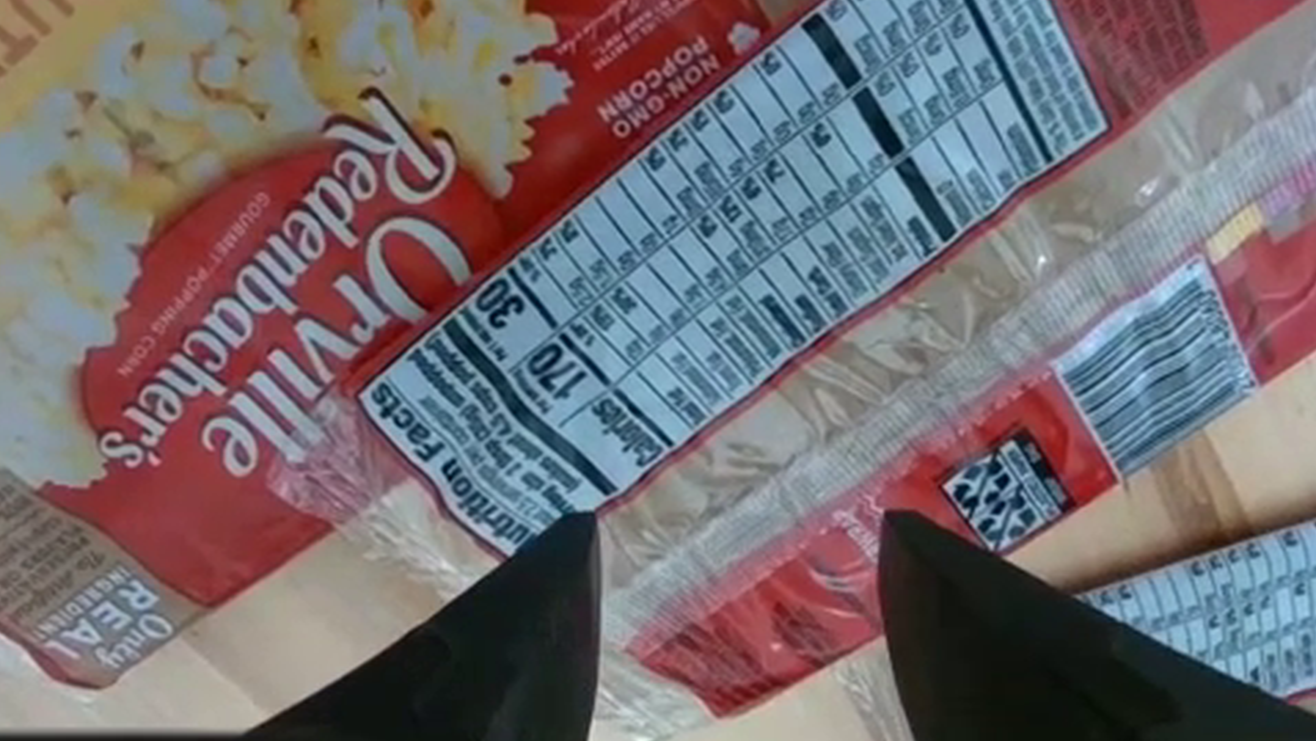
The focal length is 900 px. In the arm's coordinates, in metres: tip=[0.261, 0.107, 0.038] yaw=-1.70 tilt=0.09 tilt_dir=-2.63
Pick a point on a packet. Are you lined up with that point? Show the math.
Packet: at (1102, 114)
Spot straight below the gripper: (724, 421)
Gap right in the image ~ 0.051 m
Gap up in the image ~ 0.045 m
Image right, in the arm's axes = (cos(yaw), sin(yaw)) = (cos(-1.70), sin(-1.70)) = (-0.129, -0.992)
Image up, in the arm's axes = (-sin(yaw), cos(yaw)) = (0.992, -0.129)
Move = gap right * image right + gap up * image up = 0.051 * (-0.129, -0.992) + 0.045 * (0.992, -0.129) = (0.038, -0.056) m
Goal = tip + move = (0.261, 0.107) + (0.038, -0.056) = (0.299, 0.051) m
Length of the move = sqrt(0.038**2 + (-0.056)**2) = 0.068 m
Lined up (within 0.02 m)? 0.068 >= 0.02, so no
